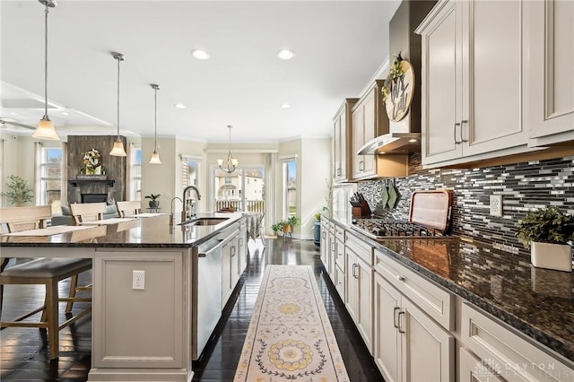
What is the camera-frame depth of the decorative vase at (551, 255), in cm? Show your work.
Opposite edges: (530, 255), (571, 258)
Actual size across the view ≈ 16.4 cm
Apparent size = √((571 − 530)² + (258 − 255)²) = 41 px
Focal length ≈ 260 px
Distance from the camera = focal length × actual size ÷ apparent size = 260 × 16.4 ÷ 41 = 104.0 cm
